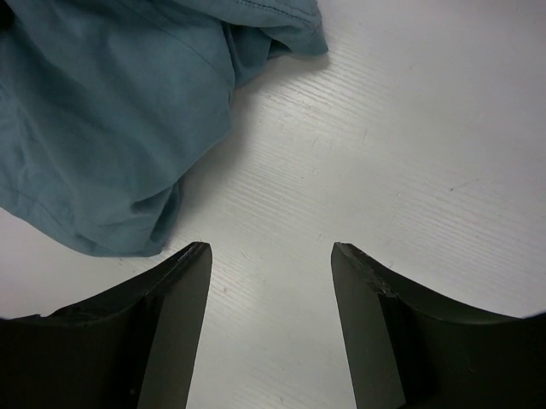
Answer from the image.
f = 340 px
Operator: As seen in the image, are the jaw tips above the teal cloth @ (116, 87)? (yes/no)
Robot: No.
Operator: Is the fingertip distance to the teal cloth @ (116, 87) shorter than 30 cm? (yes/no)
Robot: Yes.
